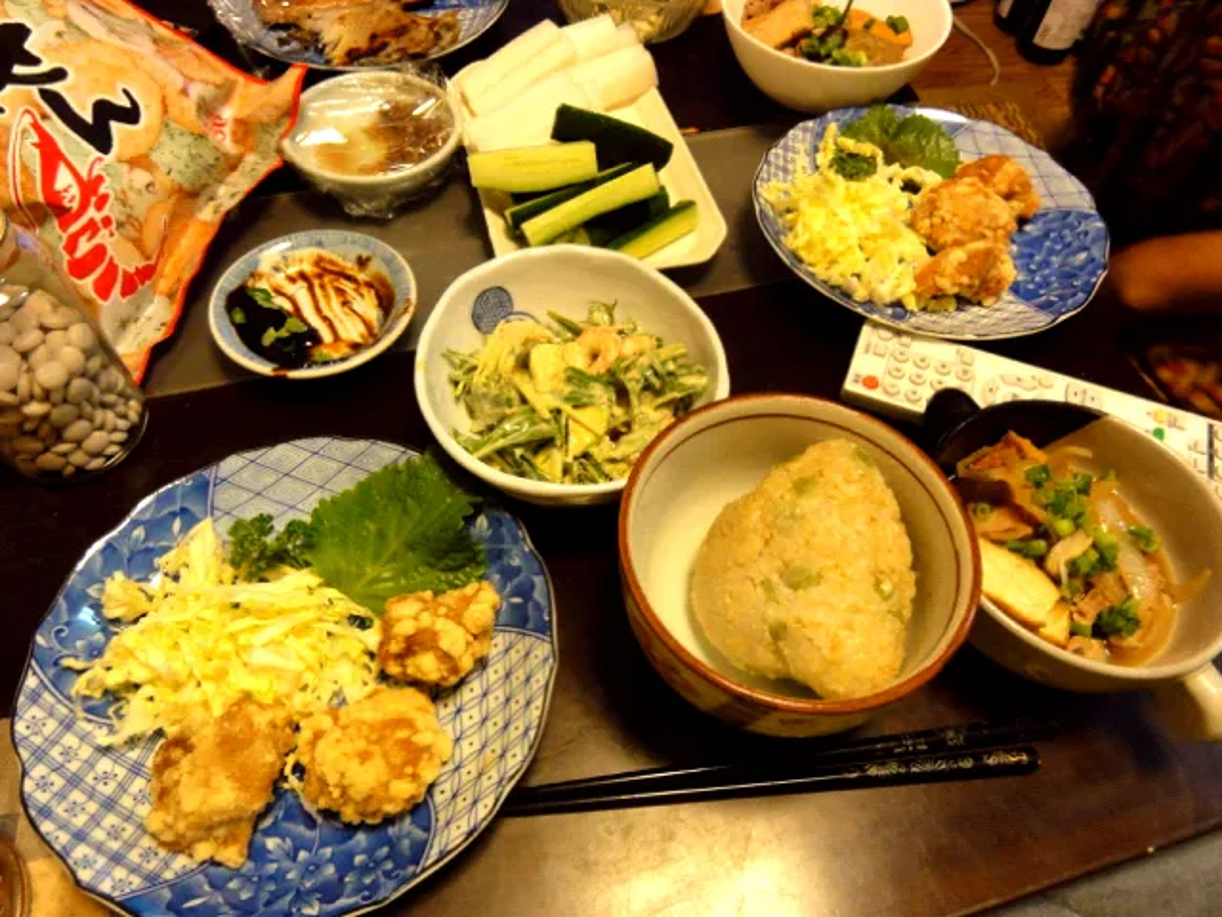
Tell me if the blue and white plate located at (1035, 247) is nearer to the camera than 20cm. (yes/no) No.
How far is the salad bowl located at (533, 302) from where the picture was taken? Approx. 44cm.
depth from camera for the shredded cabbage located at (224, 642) Approx. 37cm.
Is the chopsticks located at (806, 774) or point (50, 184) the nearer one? The chopsticks located at (806, 774).
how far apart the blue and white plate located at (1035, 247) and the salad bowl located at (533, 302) Approx. 26cm.
